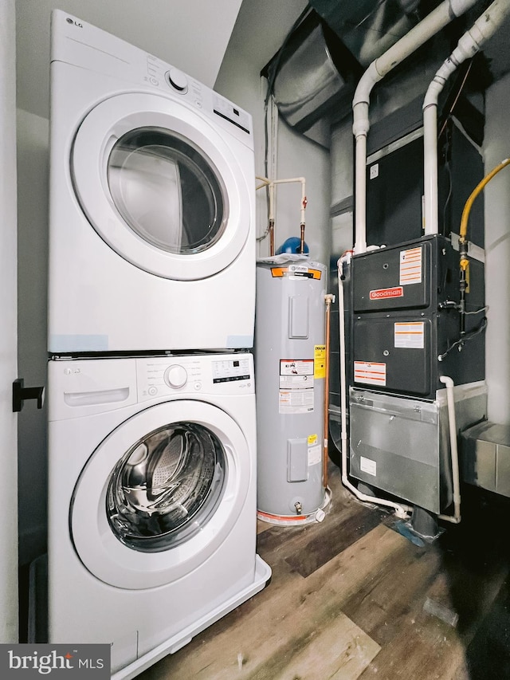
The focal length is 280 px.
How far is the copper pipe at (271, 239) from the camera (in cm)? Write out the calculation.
Opposite edges: (271, 219), (271, 256)
Real span ≈ 23.3 cm
Span in pixels = 256 - 219 = 37 px
Distance = focal length × real span / span in pixels = 280 × 23.3 / 37 = 176.3 cm
